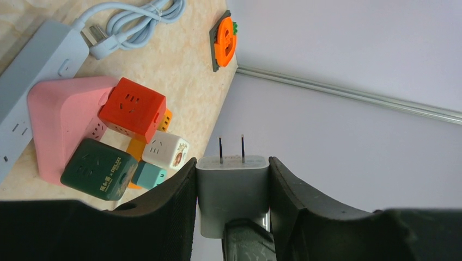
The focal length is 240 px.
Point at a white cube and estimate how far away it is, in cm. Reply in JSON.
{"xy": [165, 151], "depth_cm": 39.4}
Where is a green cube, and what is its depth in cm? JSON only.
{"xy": [98, 169], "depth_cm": 25.9}
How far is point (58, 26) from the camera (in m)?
0.225
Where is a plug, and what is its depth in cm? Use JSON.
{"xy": [232, 185], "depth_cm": 12.4}
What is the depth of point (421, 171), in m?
0.768
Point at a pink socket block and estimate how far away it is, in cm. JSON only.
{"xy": [60, 119], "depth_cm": 21.5}
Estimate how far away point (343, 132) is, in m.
0.843
